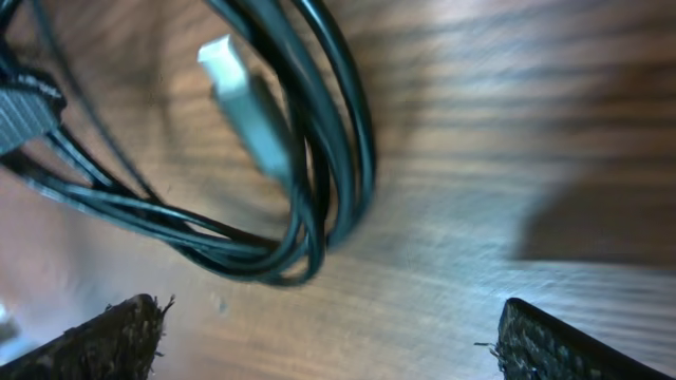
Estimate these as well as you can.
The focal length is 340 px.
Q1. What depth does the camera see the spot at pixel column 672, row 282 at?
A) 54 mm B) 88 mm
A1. B

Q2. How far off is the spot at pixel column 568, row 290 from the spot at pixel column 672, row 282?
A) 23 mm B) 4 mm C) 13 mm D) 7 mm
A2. A

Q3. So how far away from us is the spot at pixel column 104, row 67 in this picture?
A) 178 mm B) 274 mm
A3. A

